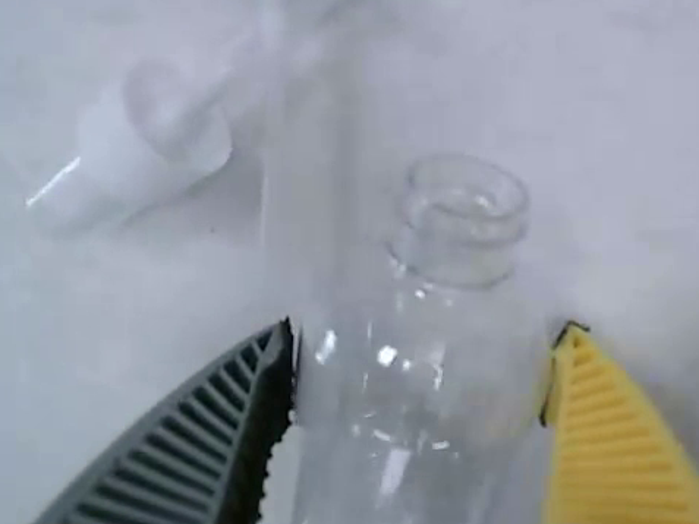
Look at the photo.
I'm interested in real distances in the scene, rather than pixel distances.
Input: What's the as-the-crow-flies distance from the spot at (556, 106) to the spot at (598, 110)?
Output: The spot at (556, 106) and the spot at (598, 110) sit about 0.6 cm from each other.
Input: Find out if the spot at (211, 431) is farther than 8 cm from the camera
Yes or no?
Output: Yes
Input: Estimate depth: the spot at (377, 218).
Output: The spot at (377, 218) has a depth from the camera of 12.8 cm.
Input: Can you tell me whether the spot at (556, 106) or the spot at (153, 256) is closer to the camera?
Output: The spot at (556, 106) and the spot at (153, 256) differ in depth, and the closer of them is the spot at (556, 106).
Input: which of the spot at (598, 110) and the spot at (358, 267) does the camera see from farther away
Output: Of the spot at (598, 110) and the spot at (358, 267), the more remote from the camera is the spot at (358, 267).
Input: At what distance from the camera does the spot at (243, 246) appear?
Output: The range from the camera to the spot at (243, 246) is 14.8 cm.
